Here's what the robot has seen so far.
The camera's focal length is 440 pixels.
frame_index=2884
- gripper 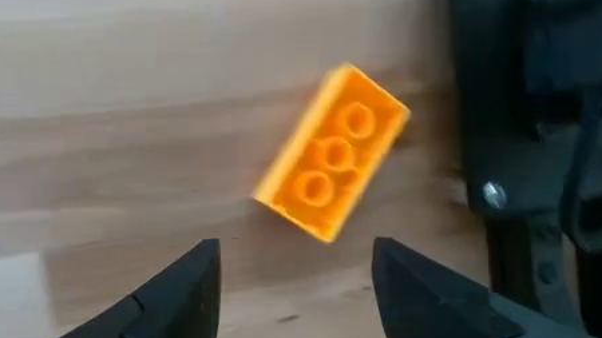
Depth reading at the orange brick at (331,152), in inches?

Approx. 6.9 inches

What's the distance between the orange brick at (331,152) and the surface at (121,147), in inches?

Approx. 3.3 inches

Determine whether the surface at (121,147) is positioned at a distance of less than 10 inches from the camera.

Yes

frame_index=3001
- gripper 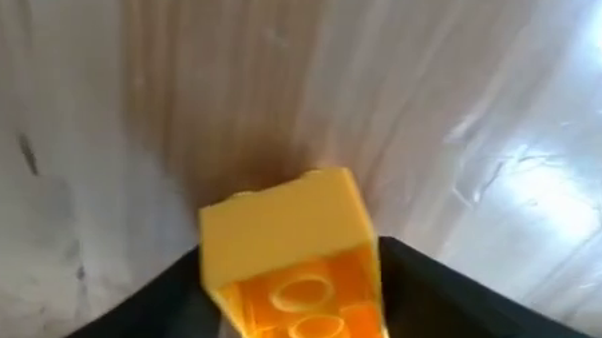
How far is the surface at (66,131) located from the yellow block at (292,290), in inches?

Approx. 2.0 inches

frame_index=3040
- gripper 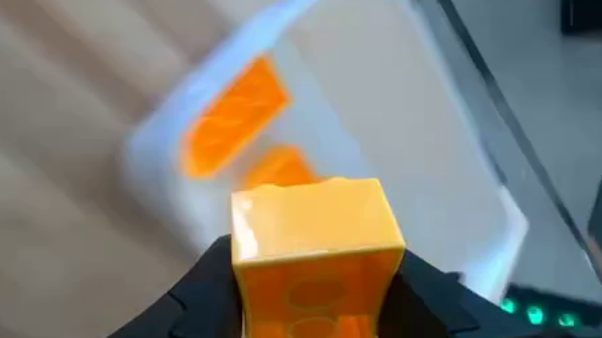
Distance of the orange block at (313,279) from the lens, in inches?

Approx. 3.2 inches

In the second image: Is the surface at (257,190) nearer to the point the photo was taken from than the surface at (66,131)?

No

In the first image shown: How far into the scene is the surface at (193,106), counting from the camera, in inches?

Approx. 7.0 inches

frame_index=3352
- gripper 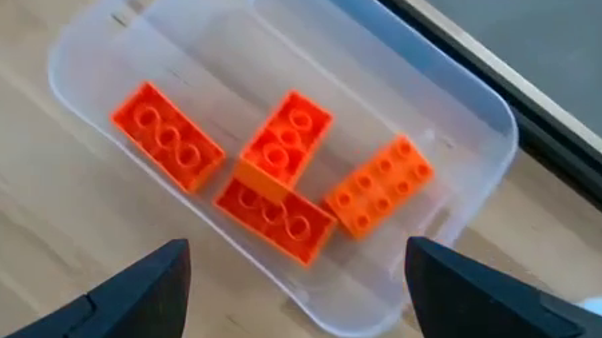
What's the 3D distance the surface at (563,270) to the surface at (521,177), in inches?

Approx. 2.6 inches

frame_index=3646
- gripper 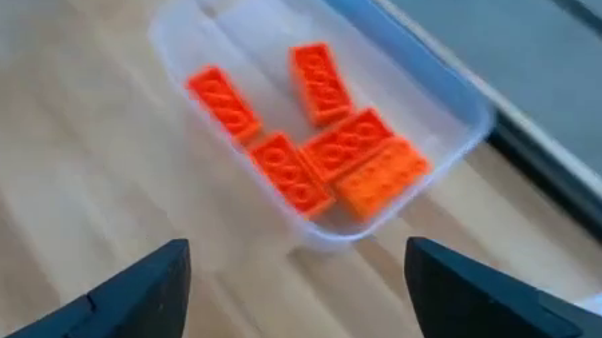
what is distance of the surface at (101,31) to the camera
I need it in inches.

Approx. 14.4 inches

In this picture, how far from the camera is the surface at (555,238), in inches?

Approx. 13.6 inches

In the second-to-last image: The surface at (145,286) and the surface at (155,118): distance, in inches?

Approx. 7.5 inches

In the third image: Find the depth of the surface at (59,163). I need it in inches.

Approx. 7.1 inches

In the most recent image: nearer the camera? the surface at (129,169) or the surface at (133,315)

The surface at (133,315)

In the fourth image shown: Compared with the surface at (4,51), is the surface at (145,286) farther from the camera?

No

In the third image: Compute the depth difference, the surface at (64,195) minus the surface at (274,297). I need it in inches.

Approx. 3.8 inches

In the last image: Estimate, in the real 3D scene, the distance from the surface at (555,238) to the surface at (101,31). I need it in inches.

Approx. 16.0 inches

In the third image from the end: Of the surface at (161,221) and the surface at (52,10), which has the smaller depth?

The surface at (52,10)

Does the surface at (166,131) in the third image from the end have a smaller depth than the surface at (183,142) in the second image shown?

No

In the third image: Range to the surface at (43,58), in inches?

Approx. 6.9 inches

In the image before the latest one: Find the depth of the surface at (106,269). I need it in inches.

Approx. 9.9 inches

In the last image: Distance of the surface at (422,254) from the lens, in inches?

Approx. 3.8 inches

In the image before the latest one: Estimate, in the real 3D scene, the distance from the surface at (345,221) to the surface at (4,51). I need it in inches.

Approx. 9.8 inches

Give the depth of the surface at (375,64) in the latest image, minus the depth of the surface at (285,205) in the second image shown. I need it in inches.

11.9 inches

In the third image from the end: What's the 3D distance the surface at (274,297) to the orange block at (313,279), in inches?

Approx. 0.3 inches

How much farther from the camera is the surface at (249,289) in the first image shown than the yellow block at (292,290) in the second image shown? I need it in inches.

4.2 inches

